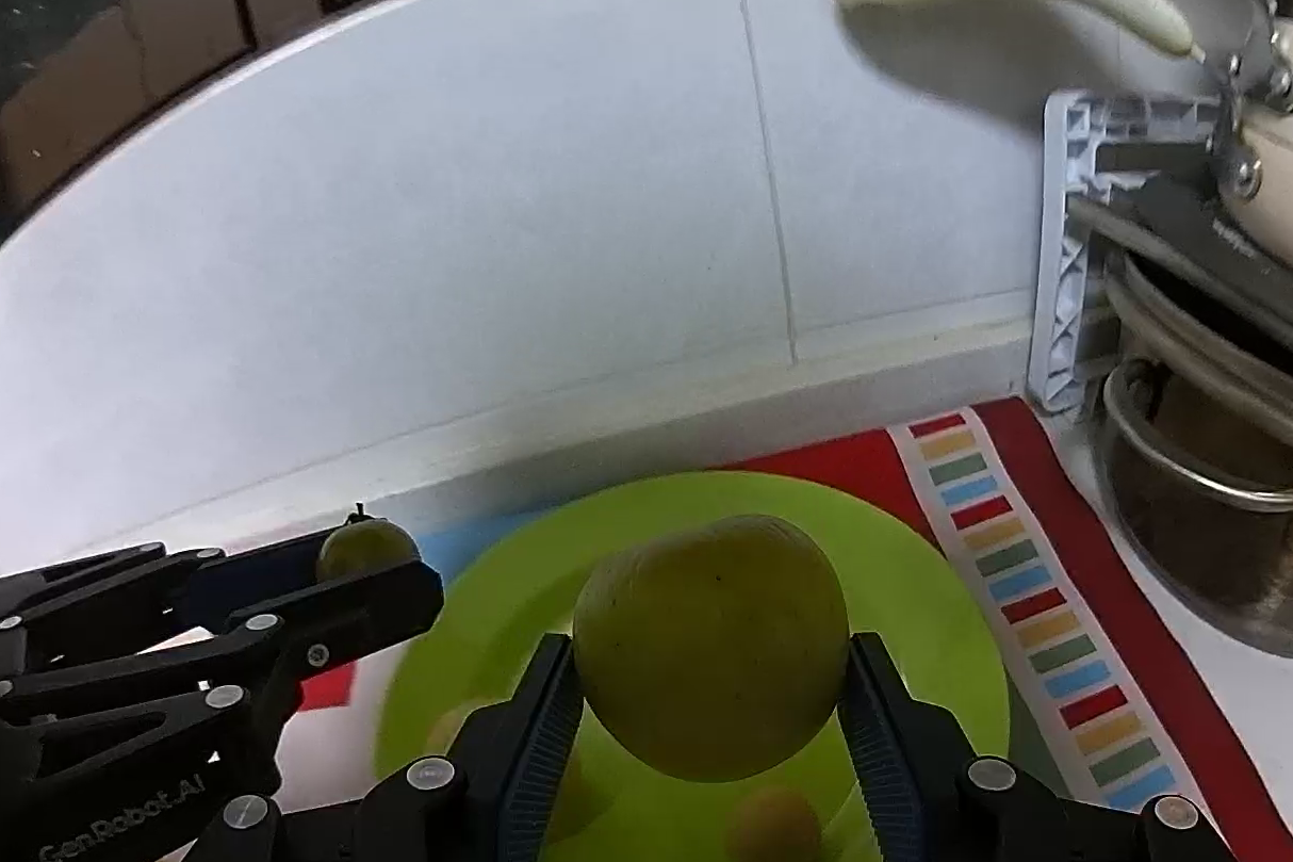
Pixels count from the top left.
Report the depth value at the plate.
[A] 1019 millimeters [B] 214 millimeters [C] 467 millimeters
B
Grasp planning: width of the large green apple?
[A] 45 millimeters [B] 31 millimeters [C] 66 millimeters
A
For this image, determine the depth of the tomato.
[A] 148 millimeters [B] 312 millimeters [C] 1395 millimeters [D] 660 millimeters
A
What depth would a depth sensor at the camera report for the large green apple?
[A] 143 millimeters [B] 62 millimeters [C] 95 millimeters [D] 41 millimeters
C
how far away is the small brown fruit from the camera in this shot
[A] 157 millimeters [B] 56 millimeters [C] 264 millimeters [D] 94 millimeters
A
